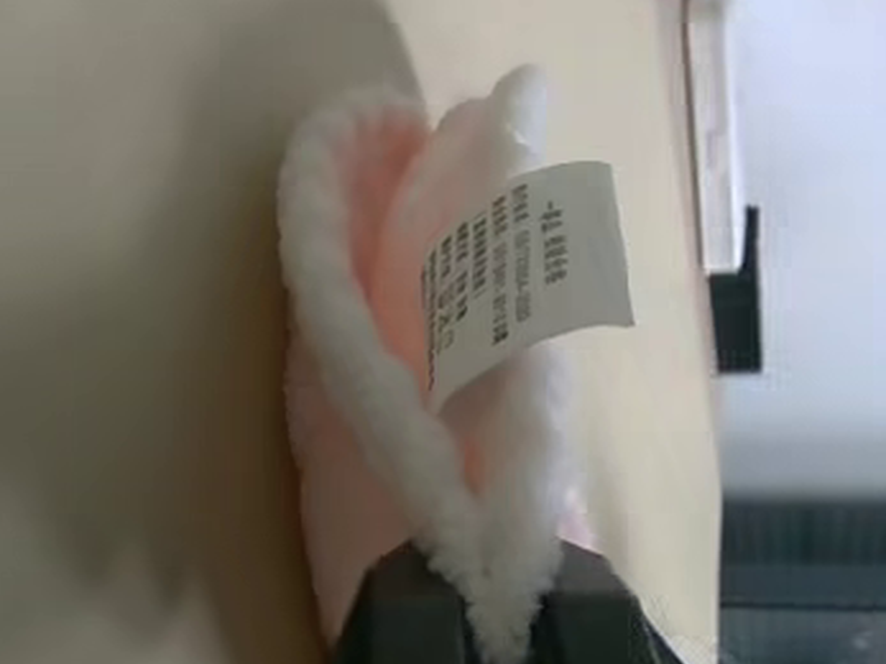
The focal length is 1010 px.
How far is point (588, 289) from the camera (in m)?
0.093
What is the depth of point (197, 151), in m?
0.100
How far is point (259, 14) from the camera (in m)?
0.111
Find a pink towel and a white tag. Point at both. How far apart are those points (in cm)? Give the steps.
Pink towel: pixel (384, 371), depth ≈ 9.3 cm
White tag: pixel (524, 282), depth ≈ 9.7 cm
Difference across the image ≈ 1.6 cm
Depth difference = 9.7 - 9.3 = 0.4 cm
Straight-line distance = √(difference across the image² + depth difference²) = √(1.6² + 0.4²) = 1.6 cm
